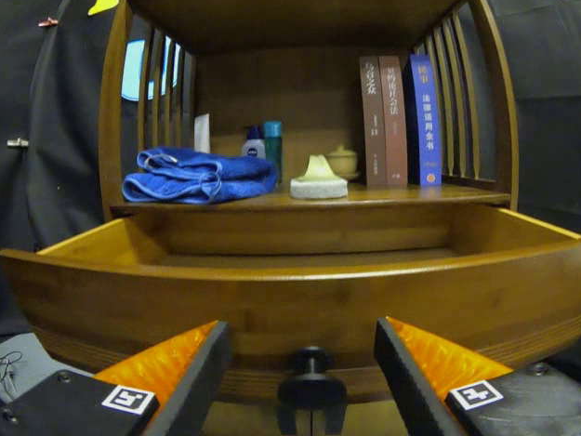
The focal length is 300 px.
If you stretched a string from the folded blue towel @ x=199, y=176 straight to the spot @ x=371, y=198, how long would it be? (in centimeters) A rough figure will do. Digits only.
22
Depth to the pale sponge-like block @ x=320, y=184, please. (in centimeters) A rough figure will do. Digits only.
37
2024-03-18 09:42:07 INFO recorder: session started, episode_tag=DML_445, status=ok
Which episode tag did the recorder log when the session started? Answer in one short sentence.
The episode tag is DML_445.
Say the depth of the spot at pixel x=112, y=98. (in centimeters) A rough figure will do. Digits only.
34
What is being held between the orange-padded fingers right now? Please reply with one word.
Nothing
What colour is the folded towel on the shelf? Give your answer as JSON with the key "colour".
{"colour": "blue"}
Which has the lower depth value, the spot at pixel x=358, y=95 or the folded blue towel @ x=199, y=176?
folded blue towel @ x=199, y=176
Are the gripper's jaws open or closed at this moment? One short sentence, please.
The gripper is open.
